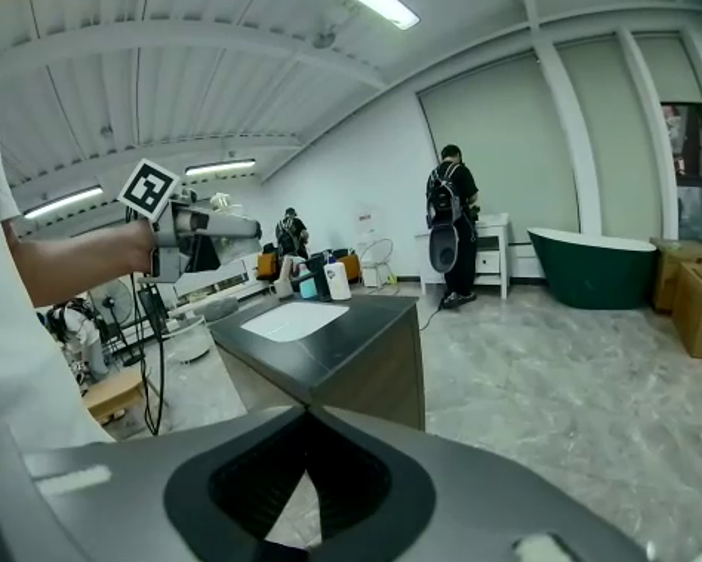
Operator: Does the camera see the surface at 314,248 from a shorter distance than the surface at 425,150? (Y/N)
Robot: N.
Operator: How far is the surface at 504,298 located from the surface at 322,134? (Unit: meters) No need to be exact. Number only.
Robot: 3.7
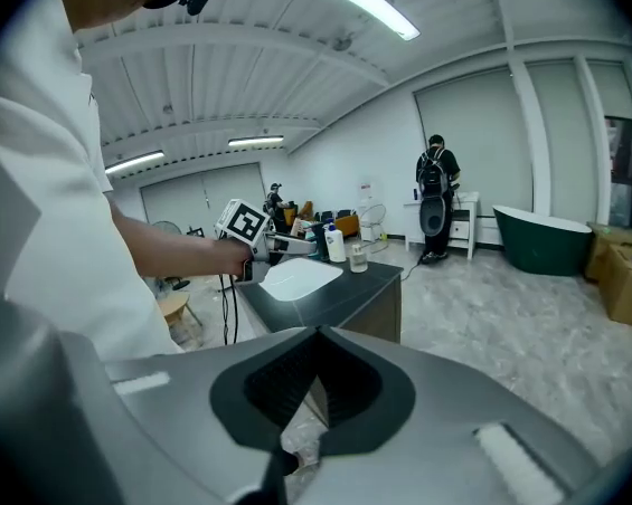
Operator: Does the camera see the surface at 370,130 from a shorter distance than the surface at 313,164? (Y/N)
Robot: Y.
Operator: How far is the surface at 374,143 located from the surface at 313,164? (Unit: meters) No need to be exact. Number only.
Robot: 2.0
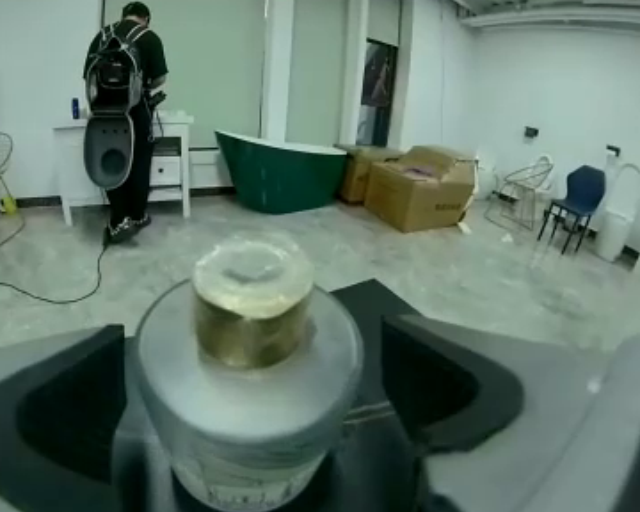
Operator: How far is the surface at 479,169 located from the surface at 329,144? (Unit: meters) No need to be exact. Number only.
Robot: 2.0
